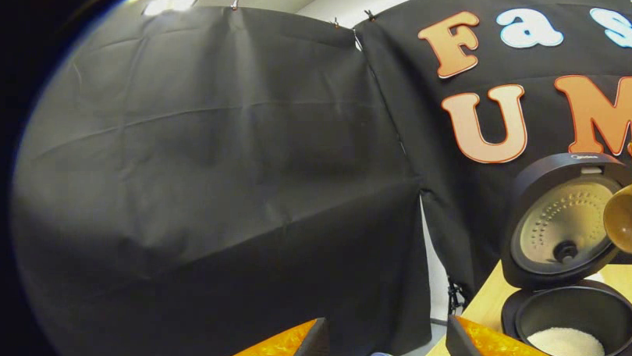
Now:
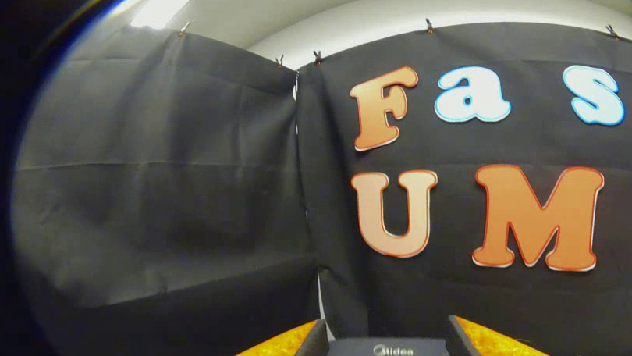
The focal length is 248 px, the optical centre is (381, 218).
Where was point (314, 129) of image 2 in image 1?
[389, 71]
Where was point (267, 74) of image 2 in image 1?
[329, 32]
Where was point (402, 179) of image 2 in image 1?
[491, 93]
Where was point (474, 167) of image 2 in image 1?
[551, 78]
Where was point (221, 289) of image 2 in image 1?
[344, 214]
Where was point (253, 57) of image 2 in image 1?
[311, 20]
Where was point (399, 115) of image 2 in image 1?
[472, 46]
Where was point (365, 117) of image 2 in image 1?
[441, 52]
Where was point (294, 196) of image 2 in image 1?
[388, 129]
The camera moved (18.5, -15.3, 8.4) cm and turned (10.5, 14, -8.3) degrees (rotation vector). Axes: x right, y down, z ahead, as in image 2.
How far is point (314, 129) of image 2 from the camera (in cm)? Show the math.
Match in image 1: (389, 71)
Lens distortion: too large to triangulate
Estimated depth ≈ 102.0 cm
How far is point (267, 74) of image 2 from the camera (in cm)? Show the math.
Match in image 1: (329, 32)
Lens distortion: too large to triangulate
Estimated depth ≈ 86.6 cm
